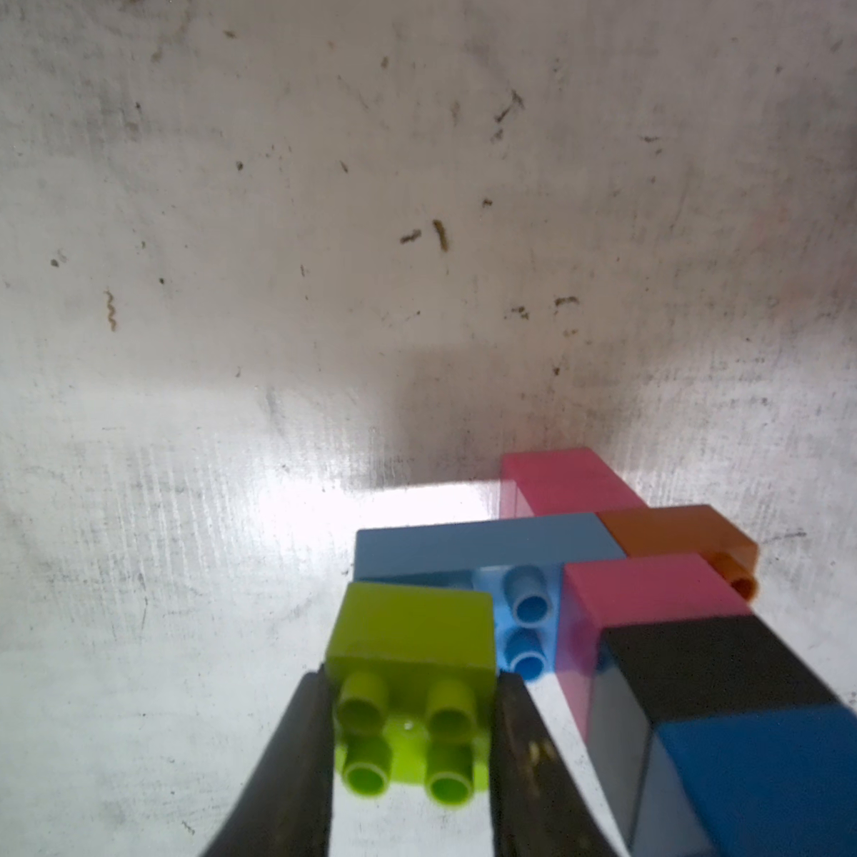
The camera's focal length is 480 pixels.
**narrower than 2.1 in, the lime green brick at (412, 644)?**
Yes.

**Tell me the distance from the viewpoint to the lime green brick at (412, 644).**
Looks like 8.9 cm.

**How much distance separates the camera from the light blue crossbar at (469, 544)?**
I'd estimate 11.9 cm.

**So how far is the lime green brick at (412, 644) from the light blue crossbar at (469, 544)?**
About 3.5 cm.

